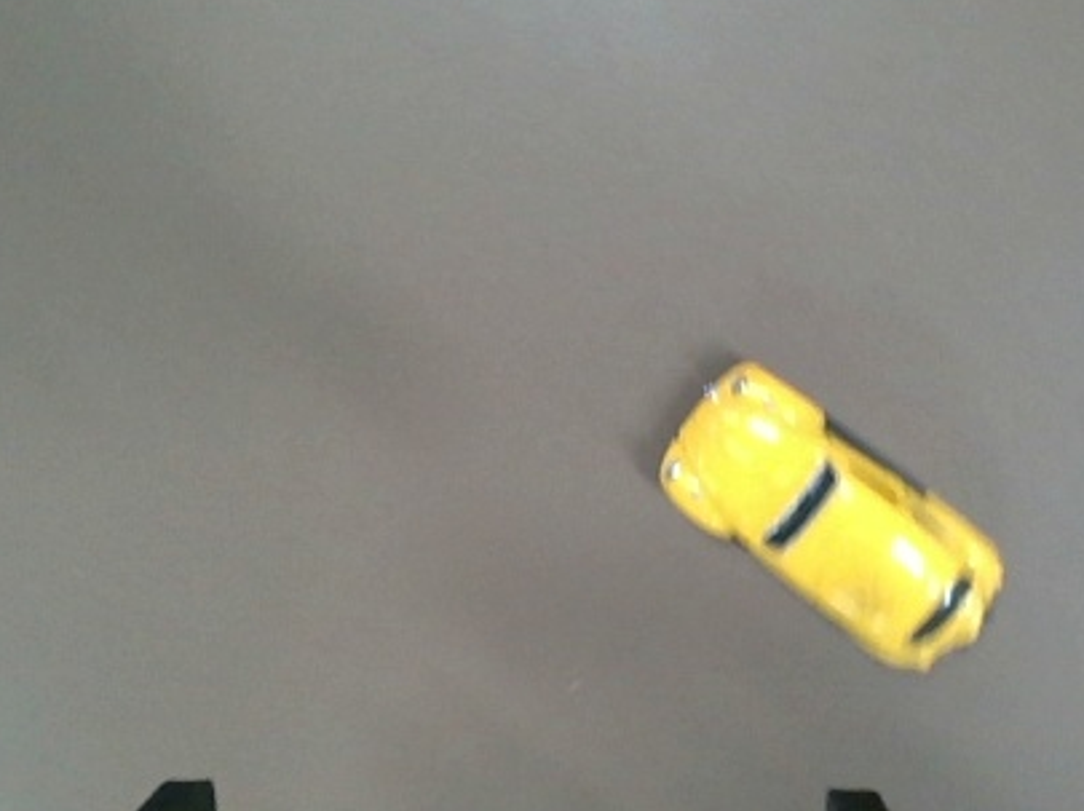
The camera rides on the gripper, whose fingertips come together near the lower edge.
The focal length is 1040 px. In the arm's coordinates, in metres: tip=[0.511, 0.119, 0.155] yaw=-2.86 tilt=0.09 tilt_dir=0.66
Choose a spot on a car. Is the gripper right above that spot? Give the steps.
Car: pixel (831, 515)
Where the gripper would land: (603, 545)
Gap right in the image ~ 0.064 m
Gap up in the image ~ 0.018 m
Image right, in the arm's axes = (cos(yaw), sin(yaw)) = (cos(-2.86), sin(-2.86)) = (-0.961, -0.278)
Image up, in the arm's axes = (-sin(yaw), cos(yaw)) = (0.278, -0.961)
Move = gap right * image right + gap up * image up = 0.064 * (-0.961, -0.278) + 0.018 * (0.278, -0.961) = (-0.056, -0.035) m
Target = tip + move = (0.511, 0.119) + (-0.056, -0.035) = (0.455, 0.084) m
Length of the move = sqrt((-0.056)**2 + (-0.035)**2) = 0.066 m
Lined up (within 0.02 m)? 0.066 >= 0.02, so no
